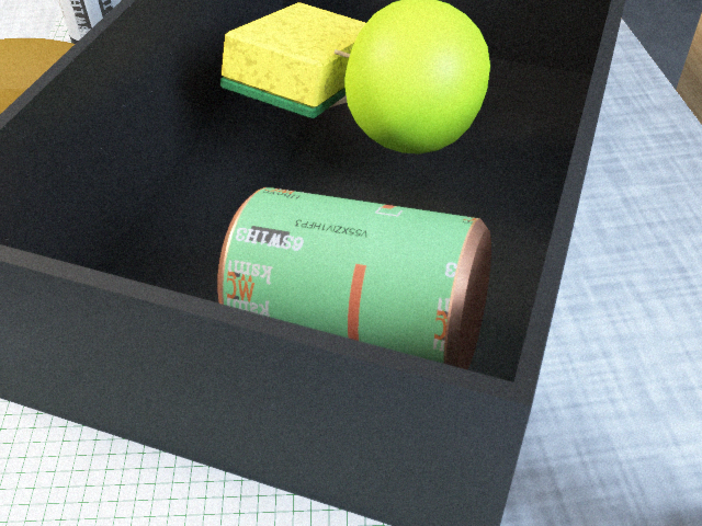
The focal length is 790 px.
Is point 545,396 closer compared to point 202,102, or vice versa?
point 545,396

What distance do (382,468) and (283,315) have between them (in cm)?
7.7

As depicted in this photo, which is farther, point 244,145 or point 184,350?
point 244,145

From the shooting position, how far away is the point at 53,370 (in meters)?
0.353

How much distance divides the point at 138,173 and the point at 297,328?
0.242 meters

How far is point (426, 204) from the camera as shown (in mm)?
484

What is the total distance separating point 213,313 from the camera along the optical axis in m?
0.278

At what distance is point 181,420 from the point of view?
344 mm

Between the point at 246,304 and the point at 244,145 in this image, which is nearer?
the point at 246,304

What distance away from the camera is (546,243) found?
1.506 feet

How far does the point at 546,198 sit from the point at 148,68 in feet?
0.825

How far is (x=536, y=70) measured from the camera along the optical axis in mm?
579

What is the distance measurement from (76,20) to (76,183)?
0.225 m

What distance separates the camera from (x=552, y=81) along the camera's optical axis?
0.569m

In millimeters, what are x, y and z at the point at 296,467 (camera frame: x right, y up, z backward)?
(-23, -88, -339)

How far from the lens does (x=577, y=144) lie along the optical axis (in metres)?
0.337

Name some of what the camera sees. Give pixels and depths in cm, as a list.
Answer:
- can [361, 271]: 32.5 cm
- sponge [291, 58]: 43.2 cm

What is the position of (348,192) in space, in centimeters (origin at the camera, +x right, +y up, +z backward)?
(-0.2, 4.4, -49.4)
